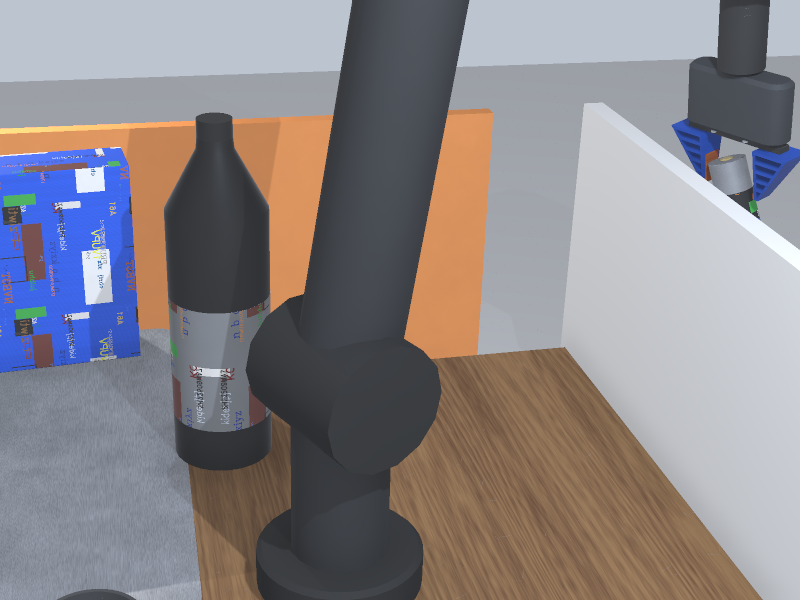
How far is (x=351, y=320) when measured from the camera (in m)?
0.87

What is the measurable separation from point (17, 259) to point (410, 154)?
21.77 inches

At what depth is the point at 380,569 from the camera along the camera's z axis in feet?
3.14

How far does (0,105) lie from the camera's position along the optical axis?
506.0cm

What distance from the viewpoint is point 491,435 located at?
1204 millimetres

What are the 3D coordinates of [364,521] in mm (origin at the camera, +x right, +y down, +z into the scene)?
(-26, 163, 938)

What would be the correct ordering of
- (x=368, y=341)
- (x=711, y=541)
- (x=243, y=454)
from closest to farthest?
1. (x=368, y=341)
2. (x=711, y=541)
3. (x=243, y=454)

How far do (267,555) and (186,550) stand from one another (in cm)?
9.3

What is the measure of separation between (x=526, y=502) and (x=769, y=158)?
1.173 feet

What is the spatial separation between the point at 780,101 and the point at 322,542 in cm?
51.4

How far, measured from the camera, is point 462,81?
5.60m

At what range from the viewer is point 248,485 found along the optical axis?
1114 millimetres

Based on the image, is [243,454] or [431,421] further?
[243,454]

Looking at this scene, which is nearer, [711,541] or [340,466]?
[340,466]

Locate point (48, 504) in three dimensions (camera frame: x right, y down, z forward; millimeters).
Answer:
(-297, 173, 1078)

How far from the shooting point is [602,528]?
107.3cm

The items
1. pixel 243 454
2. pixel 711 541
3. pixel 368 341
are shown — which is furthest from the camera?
pixel 243 454

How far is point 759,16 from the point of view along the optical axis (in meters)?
1.04

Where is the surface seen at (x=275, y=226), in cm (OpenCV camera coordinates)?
(-15.7, -9.3, 160.8)

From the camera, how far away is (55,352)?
1.29 meters

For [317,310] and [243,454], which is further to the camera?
[243,454]

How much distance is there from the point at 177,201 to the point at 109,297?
27.3 cm

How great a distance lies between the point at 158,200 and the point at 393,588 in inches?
29.79
